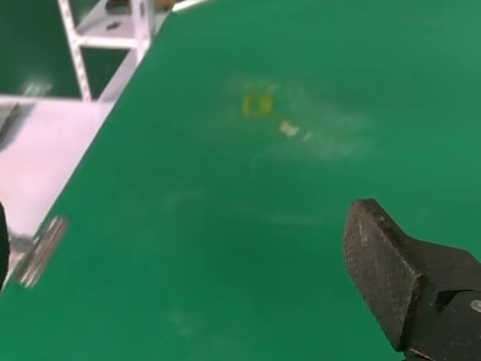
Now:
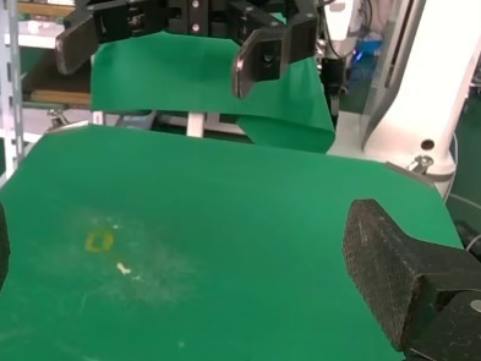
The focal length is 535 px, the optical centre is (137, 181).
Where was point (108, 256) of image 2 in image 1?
[269, 119]
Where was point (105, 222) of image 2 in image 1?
[259, 87]
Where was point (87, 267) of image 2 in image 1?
[248, 131]
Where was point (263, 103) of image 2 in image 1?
out of view
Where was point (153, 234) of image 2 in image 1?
[314, 94]
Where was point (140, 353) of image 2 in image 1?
[326, 209]
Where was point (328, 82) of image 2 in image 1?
out of view
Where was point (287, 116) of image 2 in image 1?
out of view
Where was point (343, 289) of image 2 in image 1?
out of view
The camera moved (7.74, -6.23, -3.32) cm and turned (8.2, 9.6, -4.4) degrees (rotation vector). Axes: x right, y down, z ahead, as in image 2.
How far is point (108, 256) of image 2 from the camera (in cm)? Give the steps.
Same point in image 1: (269, 119)
Lens distortion: small
Without the rotation = (269, 119) rotated by (-8.2, -9.6, 4.4) degrees = (178, 203)
Disparity in x = 178 − 108 = 70 px
Pixels from centre = 178 − 137 = 41 px
Depth = (focal length × move right − pixels from centre × move ahead) ÷ disparity = (535 × 7.74 − 41 × (-3.32)) ÷ 70 = (4140.9 − (-136.12)) ÷ 70 = 4277.02 ÷ 70 = 61.1 cm
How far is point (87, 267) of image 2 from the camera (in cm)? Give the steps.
Same point in image 1: (248, 131)
Lens distortion: small
Without the rotation = (248, 131) rotated by (-8.2, -9.6, 4.4) degrees = (157, 213)
Disparity in x = 157 − 87 = 70 px
Pixels from centre = 157 − 137 = 20 px
Depth = (focal length × move right − pixels from centre × move ahead) ÷ disparity = (535 × 7.74 − 20 × (-3.32)) ÷ 70 = (4140.9 − (-66.4)) ÷ 70 = 4207.3 ÷ 70 = 60.1 cm
